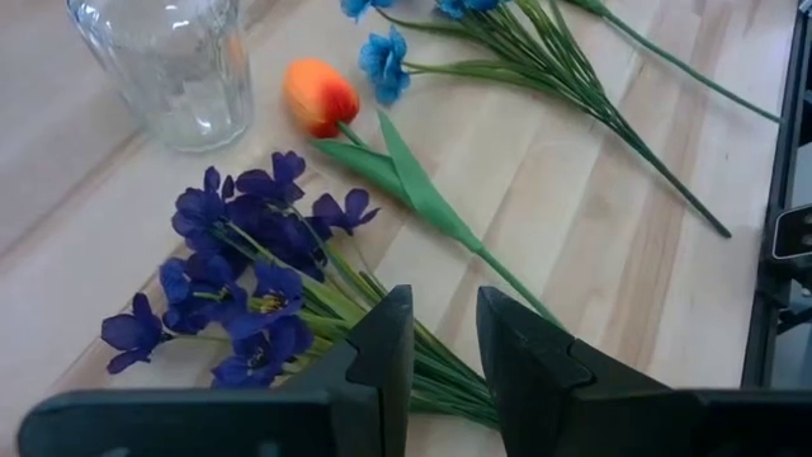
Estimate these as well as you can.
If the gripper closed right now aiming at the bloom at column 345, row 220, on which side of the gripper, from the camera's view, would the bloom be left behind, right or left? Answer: left
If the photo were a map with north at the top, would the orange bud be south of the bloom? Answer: no
